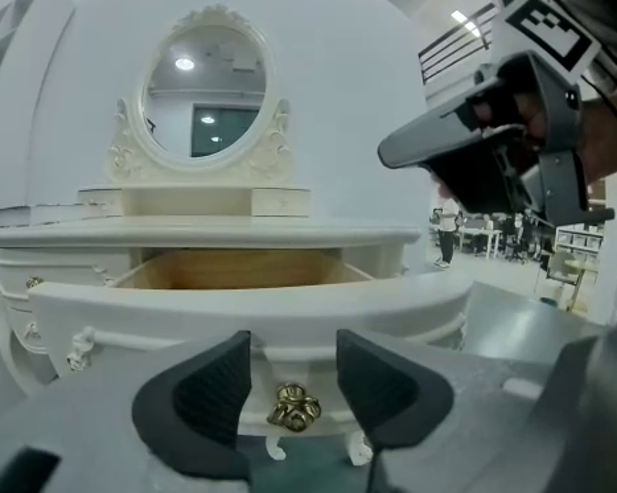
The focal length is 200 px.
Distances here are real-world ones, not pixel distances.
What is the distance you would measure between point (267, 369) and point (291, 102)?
81.7 centimetres

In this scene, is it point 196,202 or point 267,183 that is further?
point 267,183

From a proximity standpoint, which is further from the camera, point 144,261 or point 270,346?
point 144,261

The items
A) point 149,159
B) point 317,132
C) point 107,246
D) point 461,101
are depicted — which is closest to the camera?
point 461,101

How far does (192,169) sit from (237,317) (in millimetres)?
623

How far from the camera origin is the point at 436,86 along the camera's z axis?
2.29 meters

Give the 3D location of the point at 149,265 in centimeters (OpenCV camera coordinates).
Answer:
(-24.8, 3.2, 26.0)

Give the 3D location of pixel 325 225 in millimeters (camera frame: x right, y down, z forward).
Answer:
(25, -30, 282)

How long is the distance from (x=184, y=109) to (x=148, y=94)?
158mm

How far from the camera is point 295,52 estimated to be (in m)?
0.60

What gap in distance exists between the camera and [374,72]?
72.8 centimetres

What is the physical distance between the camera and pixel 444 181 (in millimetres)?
147

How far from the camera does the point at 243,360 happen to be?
0.10 metres

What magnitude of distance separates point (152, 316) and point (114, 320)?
0.03m

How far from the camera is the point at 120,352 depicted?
0.10 m

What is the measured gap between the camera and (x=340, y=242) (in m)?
0.29

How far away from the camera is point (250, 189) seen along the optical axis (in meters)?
0.53

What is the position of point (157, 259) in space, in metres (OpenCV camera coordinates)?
(-0.246, 0.024, 0.277)

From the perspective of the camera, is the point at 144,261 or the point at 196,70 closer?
the point at 144,261

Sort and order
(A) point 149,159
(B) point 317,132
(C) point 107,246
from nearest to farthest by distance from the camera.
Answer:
(C) point 107,246 < (A) point 149,159 < (B) point 317,132

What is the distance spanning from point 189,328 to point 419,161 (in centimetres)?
19.9

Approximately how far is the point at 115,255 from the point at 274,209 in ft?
1.30

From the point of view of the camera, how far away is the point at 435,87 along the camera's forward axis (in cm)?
232.9
